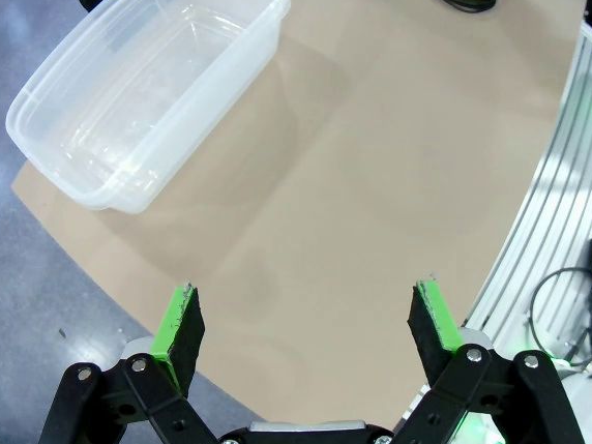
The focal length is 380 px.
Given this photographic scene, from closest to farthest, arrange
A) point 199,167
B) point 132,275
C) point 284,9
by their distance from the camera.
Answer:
point 284,9 → point 132,275 → point 199,167

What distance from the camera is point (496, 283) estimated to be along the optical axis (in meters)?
0.540

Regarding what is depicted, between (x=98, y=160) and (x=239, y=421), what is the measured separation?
1.056 m

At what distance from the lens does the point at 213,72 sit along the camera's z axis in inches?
13.36

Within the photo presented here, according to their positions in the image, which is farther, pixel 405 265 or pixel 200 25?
pixel 200 25

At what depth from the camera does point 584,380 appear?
0.320 meters

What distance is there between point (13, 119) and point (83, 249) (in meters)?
0.182

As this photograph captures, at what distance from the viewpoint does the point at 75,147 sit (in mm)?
429

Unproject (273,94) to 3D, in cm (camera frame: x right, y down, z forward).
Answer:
(-2.9, -16.2, 45.8)

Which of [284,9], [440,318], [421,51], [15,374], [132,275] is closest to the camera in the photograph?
[440,318]

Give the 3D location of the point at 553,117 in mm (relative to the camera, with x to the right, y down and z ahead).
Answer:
(385, -159, 455)

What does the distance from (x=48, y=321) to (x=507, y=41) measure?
1.717 metres

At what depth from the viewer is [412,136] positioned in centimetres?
44.3

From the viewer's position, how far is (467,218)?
0.418 meters

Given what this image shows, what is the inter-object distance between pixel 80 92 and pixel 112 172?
0.406 feet

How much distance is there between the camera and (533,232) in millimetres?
559

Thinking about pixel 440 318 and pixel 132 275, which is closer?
pixel 440 318

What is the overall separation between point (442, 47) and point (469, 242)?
0.290m

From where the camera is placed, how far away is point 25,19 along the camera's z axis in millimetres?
1649

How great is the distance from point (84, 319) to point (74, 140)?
3.653ft

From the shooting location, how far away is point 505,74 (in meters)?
0.471

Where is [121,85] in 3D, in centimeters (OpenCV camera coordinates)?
(-23.9, -18.6, 45.1)
